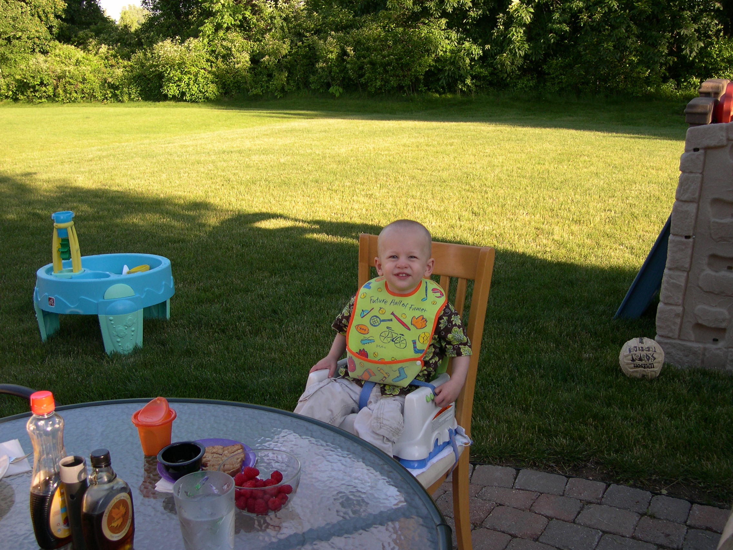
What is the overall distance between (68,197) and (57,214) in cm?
565

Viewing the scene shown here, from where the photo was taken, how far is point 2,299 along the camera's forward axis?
5.01m

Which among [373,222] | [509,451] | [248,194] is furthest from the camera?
[248,194]

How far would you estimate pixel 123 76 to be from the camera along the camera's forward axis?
29672 millimetres

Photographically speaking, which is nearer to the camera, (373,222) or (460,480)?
(460,480)

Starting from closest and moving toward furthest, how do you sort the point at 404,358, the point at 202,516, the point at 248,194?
the point at 202,516 < the point at 404,358 < the point at 248,194

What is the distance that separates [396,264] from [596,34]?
939 inches

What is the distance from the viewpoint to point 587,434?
117 inches

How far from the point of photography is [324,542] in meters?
1.31

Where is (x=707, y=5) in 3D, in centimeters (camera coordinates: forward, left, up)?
(2123, -1172, 925)

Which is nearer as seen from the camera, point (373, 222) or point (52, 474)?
point (52, 474)

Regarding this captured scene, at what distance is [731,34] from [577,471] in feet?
80.6

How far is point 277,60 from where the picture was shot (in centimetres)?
2769

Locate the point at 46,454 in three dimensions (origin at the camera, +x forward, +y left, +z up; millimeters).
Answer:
(1222, 632, -355)

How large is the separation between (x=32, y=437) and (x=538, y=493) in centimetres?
208

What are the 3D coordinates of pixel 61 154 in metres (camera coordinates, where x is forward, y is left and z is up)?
(13.63, 6.73, 2.66)

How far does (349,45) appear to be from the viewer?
85.8 ft

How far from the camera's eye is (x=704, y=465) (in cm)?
269

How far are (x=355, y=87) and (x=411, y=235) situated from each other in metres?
25.8

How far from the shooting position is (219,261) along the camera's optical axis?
5.94 meters

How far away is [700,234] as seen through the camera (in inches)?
141

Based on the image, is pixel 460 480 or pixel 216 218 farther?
pixel 216 218

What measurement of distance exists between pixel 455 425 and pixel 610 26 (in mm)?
24160
